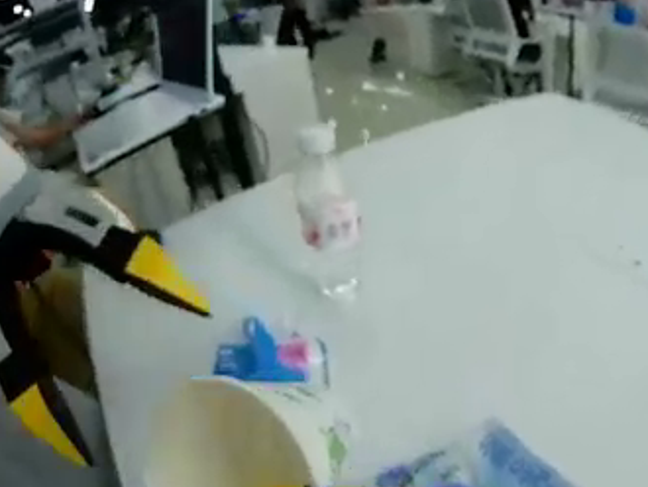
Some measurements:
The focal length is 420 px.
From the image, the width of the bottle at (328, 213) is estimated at 2.1 in.
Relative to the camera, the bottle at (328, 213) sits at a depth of 14.6 in.
